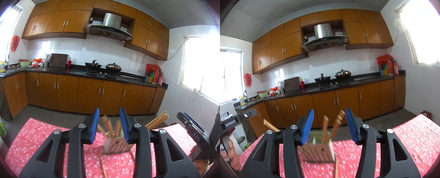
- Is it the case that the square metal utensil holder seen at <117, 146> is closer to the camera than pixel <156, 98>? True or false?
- True
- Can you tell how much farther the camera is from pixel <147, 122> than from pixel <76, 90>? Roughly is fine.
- Approximately 1 foot
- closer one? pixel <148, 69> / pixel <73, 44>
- Pixel <73, 44>
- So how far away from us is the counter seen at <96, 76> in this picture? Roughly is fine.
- Approximately 4 feet
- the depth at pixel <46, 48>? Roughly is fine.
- Approximately 5 feet
